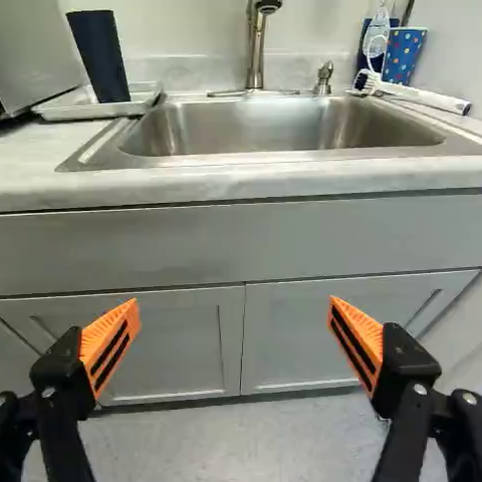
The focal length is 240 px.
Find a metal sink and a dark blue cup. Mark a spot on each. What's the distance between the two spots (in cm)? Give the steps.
Metal sink: at (252, 125), depth ≈ 67.7 cm
Dark blue cup: at (102, 59), depth ≈ 47.6 cm
Difference across the image ≈ 32.0 cm
Depth difference = 67.7 - 47.6 = 20.1 cm
Distance = √(difference across the image² + depth difference²) = √(32.0² + 20.1²) = 37.8 cm
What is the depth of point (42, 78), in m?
0.510
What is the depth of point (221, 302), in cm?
46.4
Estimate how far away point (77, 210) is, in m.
0.298
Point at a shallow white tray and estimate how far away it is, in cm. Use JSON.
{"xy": [62, 109], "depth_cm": 46.8}
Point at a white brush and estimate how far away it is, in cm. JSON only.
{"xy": [418, 97], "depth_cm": 56.1}
